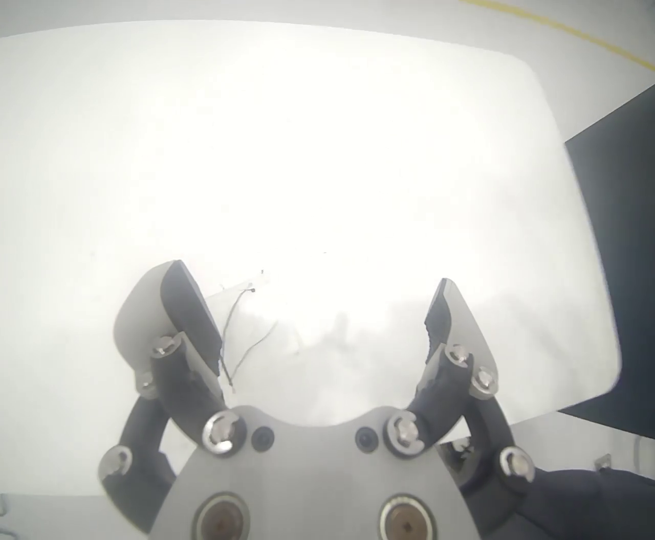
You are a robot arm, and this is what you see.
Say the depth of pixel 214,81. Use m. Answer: Somewhere near 0.315 m.
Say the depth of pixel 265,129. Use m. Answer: Somewhere near 0.312 m.
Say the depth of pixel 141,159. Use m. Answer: Somewhere near 0.281 m.
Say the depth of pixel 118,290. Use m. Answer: Somewhere near 0.250 m.
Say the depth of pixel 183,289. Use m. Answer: Somewhere near 0.100 m.
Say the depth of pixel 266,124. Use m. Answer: Somewhere near 0.314 m.
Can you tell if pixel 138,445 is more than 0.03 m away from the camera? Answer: yes
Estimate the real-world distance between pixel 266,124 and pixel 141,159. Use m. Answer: roughly 0.158 m
